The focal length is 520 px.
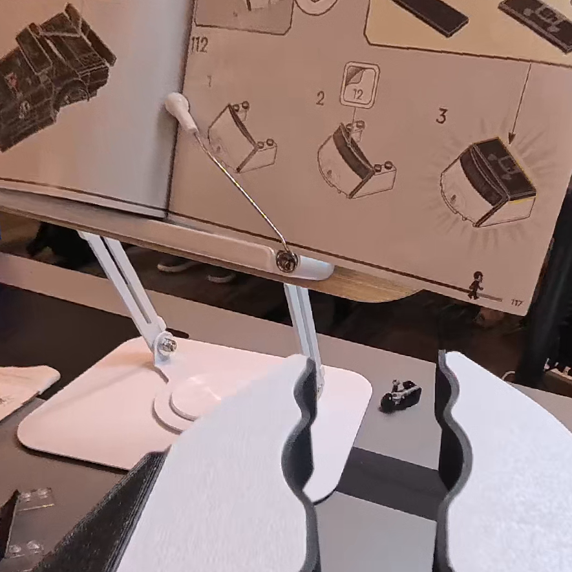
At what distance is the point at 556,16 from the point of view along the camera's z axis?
18.9 cm

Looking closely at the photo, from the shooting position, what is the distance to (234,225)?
0.875 feet

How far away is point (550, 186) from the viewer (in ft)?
0.618

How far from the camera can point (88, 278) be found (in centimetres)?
63.7

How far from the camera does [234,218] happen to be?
0.875ft

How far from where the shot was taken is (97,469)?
1.138 feet

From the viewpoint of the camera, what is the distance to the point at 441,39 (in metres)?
0.211

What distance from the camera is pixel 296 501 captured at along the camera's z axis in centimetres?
7.9

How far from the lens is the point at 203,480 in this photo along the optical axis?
0.086 meters
